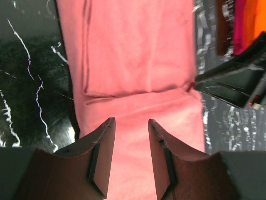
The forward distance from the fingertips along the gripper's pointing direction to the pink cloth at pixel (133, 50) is 10.2 centimeters.
